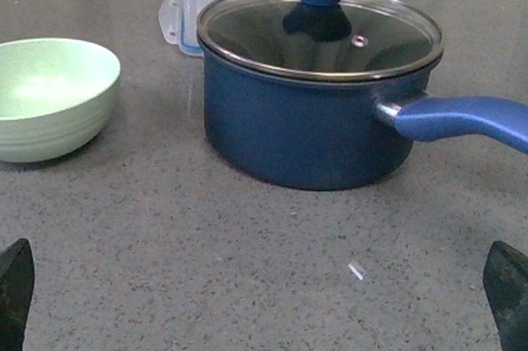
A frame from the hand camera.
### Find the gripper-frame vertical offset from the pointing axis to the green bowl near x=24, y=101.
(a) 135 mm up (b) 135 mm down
b

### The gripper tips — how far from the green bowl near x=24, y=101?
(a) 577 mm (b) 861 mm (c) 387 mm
c

